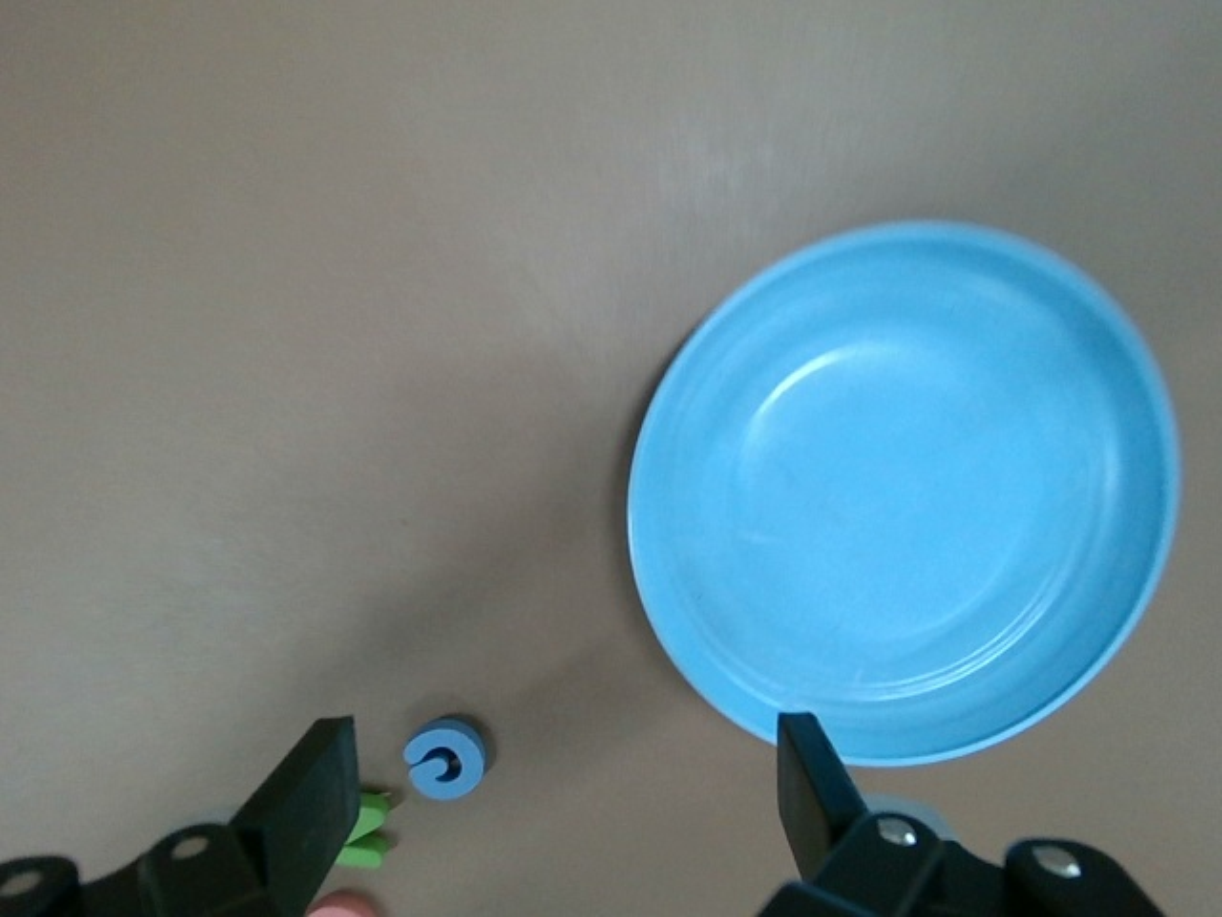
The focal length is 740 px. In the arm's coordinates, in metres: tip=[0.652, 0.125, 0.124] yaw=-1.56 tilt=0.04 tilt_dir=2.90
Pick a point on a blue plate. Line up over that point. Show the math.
Blue plate: pixel (905, 486)
Where the gripper would land: (587, 566)
Error right in the picture ~ 0.121 m
Error up in the picture ~ 0.030 m
Picture right, in the arm's axes = (cos(yaw), sin(yaw)) = (cos(-1.56), sin(-1.56)) = (0.011, -1.000)
Picture up, in the arm's axes = (-sin(yaw), cos(yaw)) = (1.000, 0.011)
Move = error right * picture right + error up * picture up = 0.121 * (0.011, -1.000) + 0.030 * (1.000, 0.011) = (0.031, -0.121) m
Goal = tip + move = (0.652, 0.125) + (0.031, -0.121) = (0.683, 0.004) m
Distance to move = sqrt(0.031**2 + (-0.121)**2) = 0.125 m
Lined up before the move (within 0.02 m)? 0.125 >= 0.02, so no
